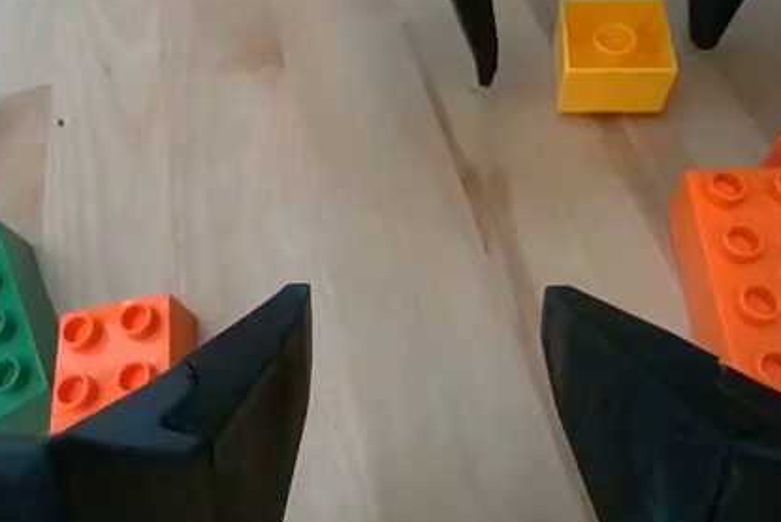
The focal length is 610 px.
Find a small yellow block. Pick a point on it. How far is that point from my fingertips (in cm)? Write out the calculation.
Where the fingertips would meet: pixel (428, 323), depth ≈ 11.0 cm
Small yellow block: pixel (616, 57), depth ≈ 18.4 cm
Forward = object depth - fingertip depth = 18.4 - 11.0 = 7.4 cm
Right of the fingertips ≈ 6.4 cm
Down from the fingertips ≈ -6.7 cm
Total distance = sqrt(forward^2 + right^2 + down^2) = sqrt(7.4^2 + 6.4^2 + (-6.7)^2) = 11.9 cm
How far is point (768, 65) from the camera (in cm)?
20.1
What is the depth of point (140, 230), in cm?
19.9
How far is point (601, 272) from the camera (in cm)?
17.2
